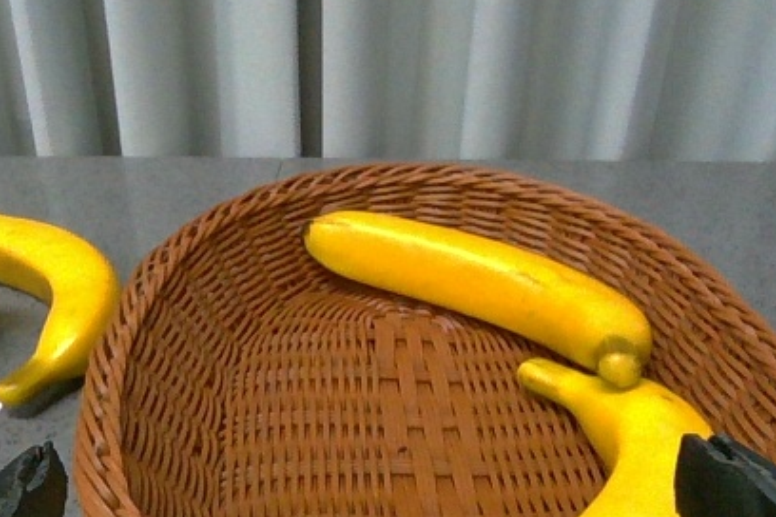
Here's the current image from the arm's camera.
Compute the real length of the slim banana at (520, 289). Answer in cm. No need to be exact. 17cm
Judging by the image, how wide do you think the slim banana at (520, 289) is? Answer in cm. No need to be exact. 4cm
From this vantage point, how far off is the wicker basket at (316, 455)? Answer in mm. 314mm
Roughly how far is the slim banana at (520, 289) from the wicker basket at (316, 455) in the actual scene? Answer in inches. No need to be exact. 5in
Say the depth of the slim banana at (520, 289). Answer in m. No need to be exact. 0.36m
